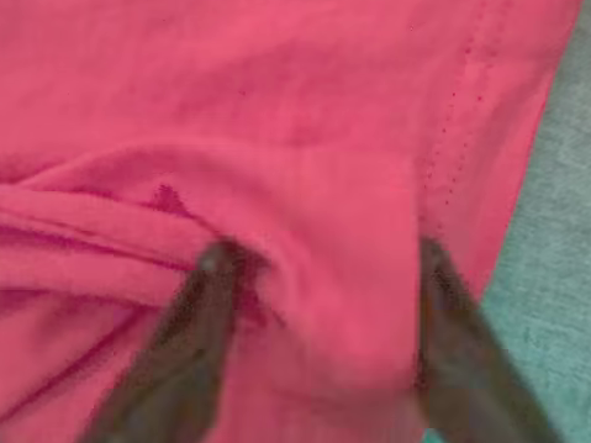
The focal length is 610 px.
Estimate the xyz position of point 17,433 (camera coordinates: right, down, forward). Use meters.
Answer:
(-0.054, 0.041, 0.120)

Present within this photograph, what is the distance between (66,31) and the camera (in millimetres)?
126

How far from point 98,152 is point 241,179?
0.028m

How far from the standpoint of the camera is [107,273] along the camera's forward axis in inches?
4.45

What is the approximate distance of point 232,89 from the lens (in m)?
0.123

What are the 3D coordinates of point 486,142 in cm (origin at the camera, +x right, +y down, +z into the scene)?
(3.8, -1.6, 11.9)

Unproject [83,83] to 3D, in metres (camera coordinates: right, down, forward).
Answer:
(-0.043, -0.028, 0.125)

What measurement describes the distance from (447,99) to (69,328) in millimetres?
86

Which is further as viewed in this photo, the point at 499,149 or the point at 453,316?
the point at 499,149

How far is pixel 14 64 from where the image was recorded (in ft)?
0.414

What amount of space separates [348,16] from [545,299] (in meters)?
0.068

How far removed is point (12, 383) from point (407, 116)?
92 mm

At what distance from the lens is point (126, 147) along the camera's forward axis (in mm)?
115

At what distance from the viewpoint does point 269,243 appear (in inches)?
4.24

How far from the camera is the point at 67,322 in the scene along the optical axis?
118 millimetres

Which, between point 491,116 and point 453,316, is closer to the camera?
point 453,316

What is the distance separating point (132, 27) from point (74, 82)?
0.053 feet

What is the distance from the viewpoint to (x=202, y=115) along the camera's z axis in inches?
4.86

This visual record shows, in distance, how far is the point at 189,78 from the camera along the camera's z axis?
124 mm

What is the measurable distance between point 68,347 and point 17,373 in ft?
0.034
